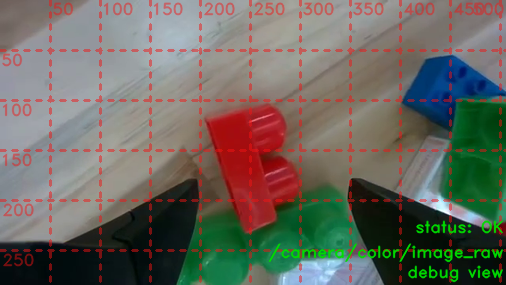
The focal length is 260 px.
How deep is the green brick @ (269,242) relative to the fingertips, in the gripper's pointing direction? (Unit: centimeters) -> 1.5
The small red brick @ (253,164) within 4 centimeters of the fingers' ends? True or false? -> true
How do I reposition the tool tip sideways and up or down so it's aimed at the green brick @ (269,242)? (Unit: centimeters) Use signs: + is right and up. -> -0.2, -4.1
